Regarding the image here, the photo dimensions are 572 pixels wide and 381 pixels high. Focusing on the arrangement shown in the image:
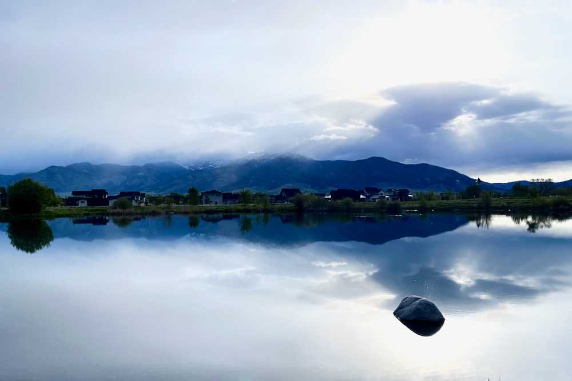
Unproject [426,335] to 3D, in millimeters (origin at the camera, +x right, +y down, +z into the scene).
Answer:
(4601, 4742, 14414)

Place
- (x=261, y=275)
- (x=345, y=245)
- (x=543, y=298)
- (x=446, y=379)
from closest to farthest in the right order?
(x=446, y=379) < (x=543, y=298) < (x=261, y=275) < (x=345, y=245)

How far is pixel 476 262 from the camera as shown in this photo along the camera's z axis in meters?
29.2

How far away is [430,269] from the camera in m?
26.3

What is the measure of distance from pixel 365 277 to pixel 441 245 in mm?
16024

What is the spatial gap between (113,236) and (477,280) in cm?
3832

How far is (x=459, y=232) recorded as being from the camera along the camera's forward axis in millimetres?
49562

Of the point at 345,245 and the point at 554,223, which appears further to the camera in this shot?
the point at 554,223

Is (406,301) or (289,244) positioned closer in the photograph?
(406,301)

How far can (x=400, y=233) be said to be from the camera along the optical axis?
48219mm

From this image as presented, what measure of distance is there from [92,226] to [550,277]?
56651 mm

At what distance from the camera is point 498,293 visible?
2011 centimetres

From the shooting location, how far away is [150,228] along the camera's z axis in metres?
57.5

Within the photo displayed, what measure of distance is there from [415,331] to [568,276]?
47.7 ft

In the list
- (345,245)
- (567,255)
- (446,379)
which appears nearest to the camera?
(446,379)

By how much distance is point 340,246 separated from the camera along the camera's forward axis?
37.9m

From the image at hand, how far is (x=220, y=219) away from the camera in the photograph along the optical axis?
252ft

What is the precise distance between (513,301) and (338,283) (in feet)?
26.5

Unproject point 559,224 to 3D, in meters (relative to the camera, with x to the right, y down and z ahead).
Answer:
(37.43, 4.61, 60.16)

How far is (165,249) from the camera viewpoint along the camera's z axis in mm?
37531

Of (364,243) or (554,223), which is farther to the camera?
(554,223)

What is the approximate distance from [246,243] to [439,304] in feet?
82.9

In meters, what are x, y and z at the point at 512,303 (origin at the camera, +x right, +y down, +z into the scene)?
(9.49, 4.73, 18.45)
